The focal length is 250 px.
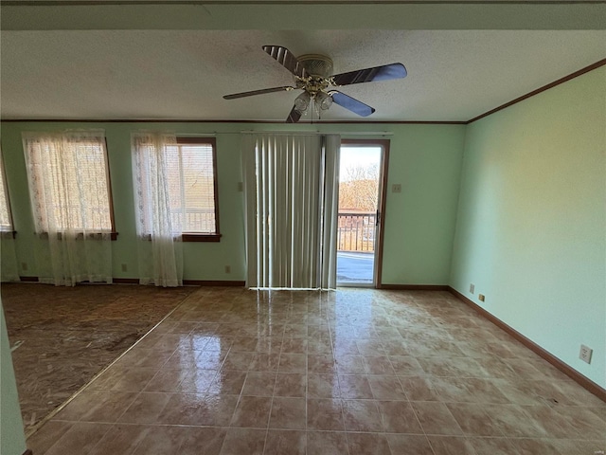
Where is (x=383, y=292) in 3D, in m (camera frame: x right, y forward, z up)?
(1.17, 3.61, -0.93)

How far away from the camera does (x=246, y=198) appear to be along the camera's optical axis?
3482 mm

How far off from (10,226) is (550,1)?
234 inches

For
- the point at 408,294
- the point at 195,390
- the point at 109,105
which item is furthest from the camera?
the point at 408,294

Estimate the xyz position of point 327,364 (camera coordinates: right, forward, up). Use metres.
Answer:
(0.20, 2.05, -1.12)

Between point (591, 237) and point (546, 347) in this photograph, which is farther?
point (546, 347)

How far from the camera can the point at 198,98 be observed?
258 cm

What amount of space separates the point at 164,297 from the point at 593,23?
4223 millimetres

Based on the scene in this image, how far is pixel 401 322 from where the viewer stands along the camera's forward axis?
2.75m

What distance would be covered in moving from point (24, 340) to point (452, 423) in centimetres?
359

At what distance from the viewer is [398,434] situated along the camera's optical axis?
57.1 inches

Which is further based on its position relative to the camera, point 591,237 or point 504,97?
point 504,97

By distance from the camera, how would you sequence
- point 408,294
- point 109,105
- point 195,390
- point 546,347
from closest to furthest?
point 195,390 → point 546,347 → point 109,105 → point 408,294

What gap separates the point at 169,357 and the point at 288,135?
2.81 meters

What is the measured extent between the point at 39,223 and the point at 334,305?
434 centimetres

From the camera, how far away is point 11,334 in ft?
7.95

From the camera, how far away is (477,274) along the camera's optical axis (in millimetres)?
3051

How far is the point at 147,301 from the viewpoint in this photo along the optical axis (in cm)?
321

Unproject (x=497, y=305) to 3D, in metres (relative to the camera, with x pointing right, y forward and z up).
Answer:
(2.10, 2.71, -0.84)

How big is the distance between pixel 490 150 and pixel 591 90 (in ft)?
3.51

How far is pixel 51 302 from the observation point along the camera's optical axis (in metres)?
3.13

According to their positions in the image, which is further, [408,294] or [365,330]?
[408,294]

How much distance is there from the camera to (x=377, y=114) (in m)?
3.12
